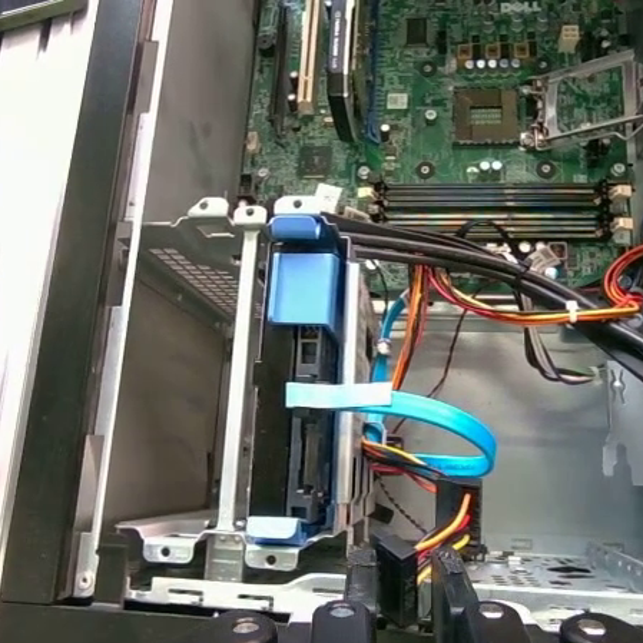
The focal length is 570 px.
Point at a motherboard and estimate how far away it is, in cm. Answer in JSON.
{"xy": [444, 115], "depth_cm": 36.7}
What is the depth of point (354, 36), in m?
0.307
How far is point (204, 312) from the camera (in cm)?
32.0
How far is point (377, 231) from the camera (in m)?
0.279
